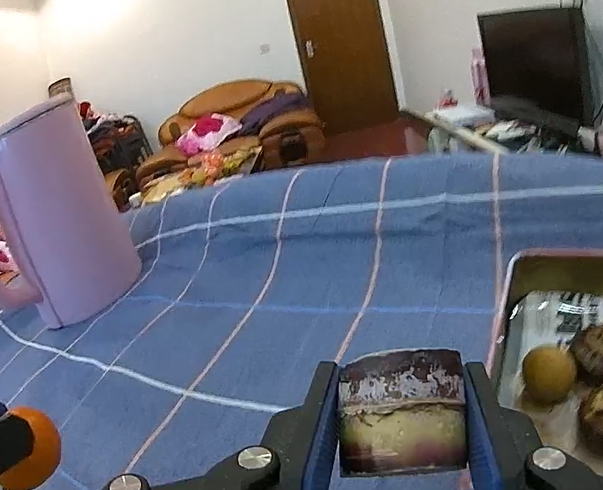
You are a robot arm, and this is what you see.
What distance is the point at <232, 334> from the camera at? Use a full sentence.
The image puts the point at <232, 334> at a depth of 31 cm.
What distance is the point at <305, 176> from the camera at? Use a full sentence.
The image puts the point at <305, 176> at a depth of 39 cm.
What distance is the point at <317, 18> from the camera at? Use a full sentence.
The image puts the point at <317, 18> at a depth of 390 cm.
What distance is the point at <455, 331> from the camera at? Use a full sentence.
The image puts the point at <455, 331> at a depth of 24 cm.
What distance is the point at <278, 269> from the camera at? Use a full sentence.
The image puts the point at <278, 269> at a depth of 36 cm.
What distance is the point at <295, 448> from the camera at? Use a full sentence.
The image puts the point at <295, 448> at a depth of 8 cm.
